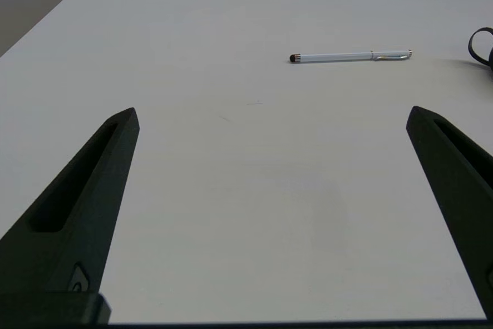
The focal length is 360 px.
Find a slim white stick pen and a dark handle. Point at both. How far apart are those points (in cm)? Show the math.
Slim white stick pen: at (385, 55), depth ≈ 40.0 cm
Dark handle: at (486, 29), depth ≈ 37.4 cm
Offset across the image ≈ 10.0 cm
Depth offset = 40.0 - 37.4 = 2.6 cm
Distance = √(offset across the image² + depth offset²) = √(10.0² + 2.6²) = 10.3 cm
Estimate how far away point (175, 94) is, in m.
0.34
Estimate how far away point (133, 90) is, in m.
0.34
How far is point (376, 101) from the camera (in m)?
0.34
